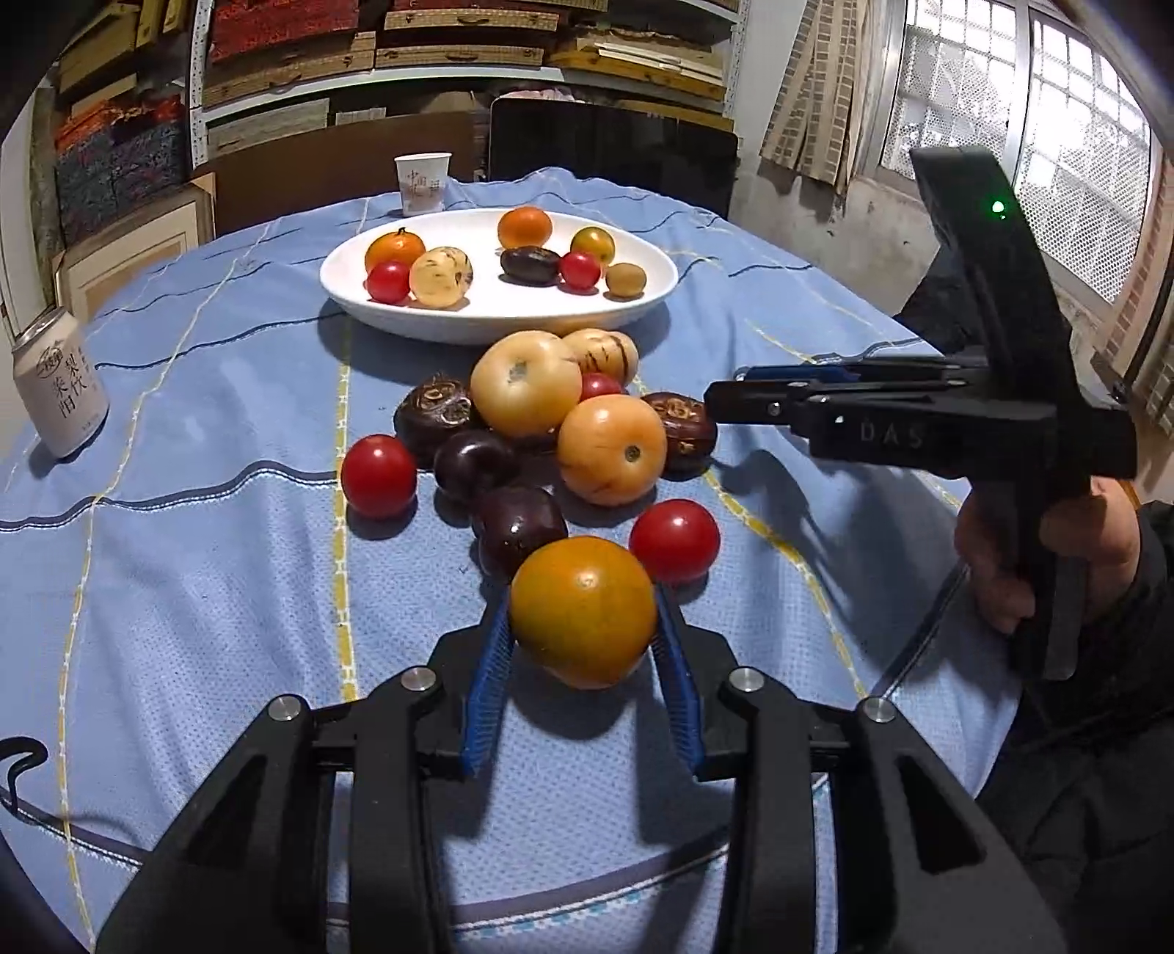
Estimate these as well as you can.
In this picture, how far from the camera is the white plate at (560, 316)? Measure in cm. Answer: I'd estimate 21.2 cm.
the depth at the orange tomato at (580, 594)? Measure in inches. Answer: I'd say 3.8 in.
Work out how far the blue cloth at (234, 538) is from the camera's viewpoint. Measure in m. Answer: Approximately 0.140 m.
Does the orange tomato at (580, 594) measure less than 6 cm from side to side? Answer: yes
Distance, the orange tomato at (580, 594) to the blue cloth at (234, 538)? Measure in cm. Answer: It's about 14.5 cm.
